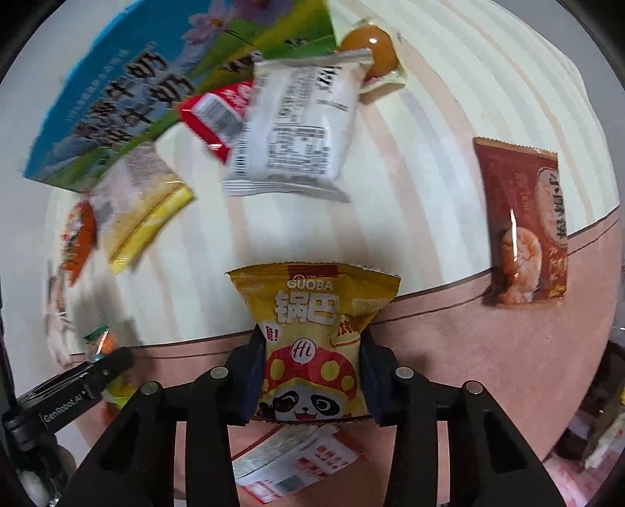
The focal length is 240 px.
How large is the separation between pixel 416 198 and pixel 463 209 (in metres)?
0.030

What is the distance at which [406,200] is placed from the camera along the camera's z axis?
0.122m

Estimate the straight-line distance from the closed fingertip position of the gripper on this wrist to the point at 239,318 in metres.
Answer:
0.047

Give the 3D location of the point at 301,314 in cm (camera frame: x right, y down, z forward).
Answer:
(-0.5, 2.1, 9.9)

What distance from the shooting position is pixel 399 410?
64mm

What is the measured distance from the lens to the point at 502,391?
117mm

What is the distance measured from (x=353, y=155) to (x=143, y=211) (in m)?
0.149

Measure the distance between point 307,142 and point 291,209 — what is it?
38 millimetres

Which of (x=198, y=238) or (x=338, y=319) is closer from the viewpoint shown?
(x=338, y=319)

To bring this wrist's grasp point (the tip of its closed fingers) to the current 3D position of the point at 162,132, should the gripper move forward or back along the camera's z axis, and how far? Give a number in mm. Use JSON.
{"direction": "forward", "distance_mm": 31}

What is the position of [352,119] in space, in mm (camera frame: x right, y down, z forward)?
(22, -83, 118)

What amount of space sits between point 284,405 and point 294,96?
162mm

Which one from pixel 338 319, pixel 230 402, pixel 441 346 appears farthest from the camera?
pixel 441 346

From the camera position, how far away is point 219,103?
0.400ft

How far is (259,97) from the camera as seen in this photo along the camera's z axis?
12.0 centimetres

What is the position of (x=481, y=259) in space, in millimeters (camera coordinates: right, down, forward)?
(99, -3, 117)

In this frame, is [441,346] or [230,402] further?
[441,346]

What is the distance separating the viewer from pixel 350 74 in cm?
11.3

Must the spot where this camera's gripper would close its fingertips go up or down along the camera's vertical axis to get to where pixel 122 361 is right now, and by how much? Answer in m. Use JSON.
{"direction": "down", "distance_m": 0.037}

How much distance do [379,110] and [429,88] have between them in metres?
0.045

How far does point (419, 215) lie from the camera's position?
0.397 feet

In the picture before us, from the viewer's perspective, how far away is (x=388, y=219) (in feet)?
0.399

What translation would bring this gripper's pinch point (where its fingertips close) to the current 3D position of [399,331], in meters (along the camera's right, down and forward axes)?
(0.050, 0.003, 0.004)

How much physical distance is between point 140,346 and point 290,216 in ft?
0.548

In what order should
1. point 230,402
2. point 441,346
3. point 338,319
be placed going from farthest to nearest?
point 441,346 > point 338,319 > point 230,402

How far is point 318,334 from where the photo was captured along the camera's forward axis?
0.097m
